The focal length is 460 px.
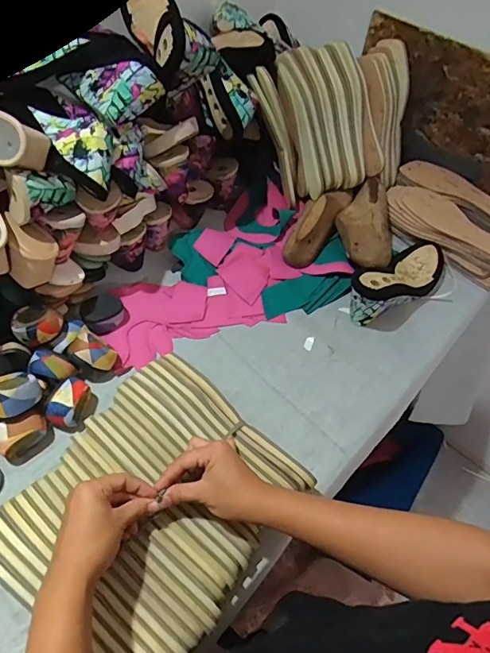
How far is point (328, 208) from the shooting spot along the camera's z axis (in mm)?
763

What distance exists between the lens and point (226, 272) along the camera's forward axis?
74.0 centimetres

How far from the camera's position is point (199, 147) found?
0.74 m

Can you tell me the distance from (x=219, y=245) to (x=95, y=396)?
31.9cm

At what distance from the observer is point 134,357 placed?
663 millimetres

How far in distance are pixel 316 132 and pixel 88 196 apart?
1.337 feet

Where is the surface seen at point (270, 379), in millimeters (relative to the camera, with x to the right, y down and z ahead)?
(38, 77, 664)

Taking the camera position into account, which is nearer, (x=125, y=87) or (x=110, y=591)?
(x=110, y=591)

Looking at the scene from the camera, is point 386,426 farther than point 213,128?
No

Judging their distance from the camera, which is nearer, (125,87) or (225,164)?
(125,87)

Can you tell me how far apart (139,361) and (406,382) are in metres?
0.39

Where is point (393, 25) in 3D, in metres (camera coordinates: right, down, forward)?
(0.254, -0.517, 0.781)

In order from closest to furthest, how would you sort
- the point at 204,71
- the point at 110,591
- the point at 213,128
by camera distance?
the point at 110,591, the point at 204,71, the point at 213,128

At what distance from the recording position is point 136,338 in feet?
2.23

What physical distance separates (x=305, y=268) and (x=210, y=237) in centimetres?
17.0

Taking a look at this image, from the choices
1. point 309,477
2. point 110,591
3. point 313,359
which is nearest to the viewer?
point 110,591

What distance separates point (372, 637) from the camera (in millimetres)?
235

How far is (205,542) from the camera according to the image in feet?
1.56

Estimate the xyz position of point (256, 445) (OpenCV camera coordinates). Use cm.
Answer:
(1.3, 13.8, 52.7)

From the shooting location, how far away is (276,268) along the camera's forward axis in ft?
2.52

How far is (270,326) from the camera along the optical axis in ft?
2.36

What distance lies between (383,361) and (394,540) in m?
0.34

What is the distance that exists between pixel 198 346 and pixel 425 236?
0.45 m
